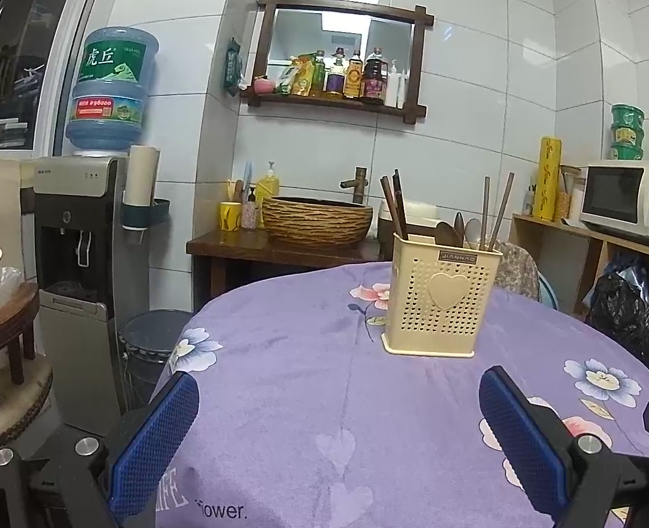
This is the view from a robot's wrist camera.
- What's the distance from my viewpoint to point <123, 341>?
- 88.1 cm
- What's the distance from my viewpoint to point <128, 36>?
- 75.2 cm
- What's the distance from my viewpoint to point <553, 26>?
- 122.9 cm
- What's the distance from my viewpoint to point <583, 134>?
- 114.6 cm
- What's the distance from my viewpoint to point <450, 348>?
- 45.8 cm
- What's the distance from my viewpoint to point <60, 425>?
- 93.8 cm
